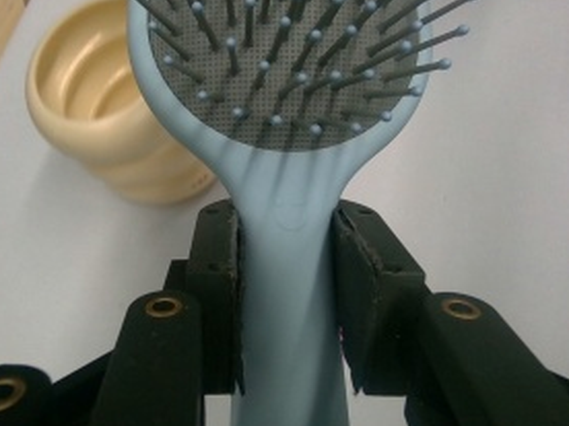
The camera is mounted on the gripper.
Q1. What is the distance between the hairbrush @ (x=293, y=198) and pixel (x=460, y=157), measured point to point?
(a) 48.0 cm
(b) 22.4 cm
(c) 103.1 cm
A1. b

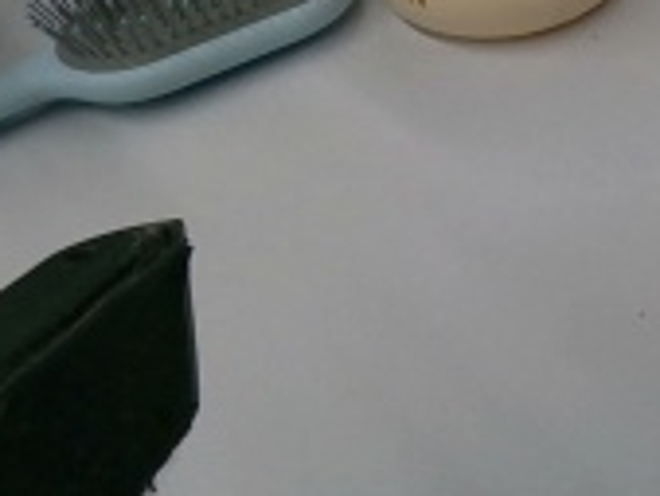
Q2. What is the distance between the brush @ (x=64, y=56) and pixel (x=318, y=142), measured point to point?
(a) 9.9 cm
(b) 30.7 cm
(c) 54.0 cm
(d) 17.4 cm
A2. a

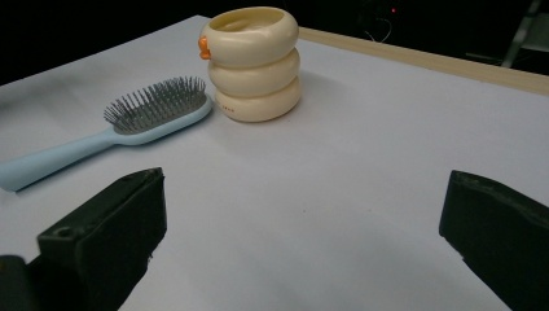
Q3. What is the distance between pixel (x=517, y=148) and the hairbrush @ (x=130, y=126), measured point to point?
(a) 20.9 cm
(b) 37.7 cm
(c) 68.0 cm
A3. b

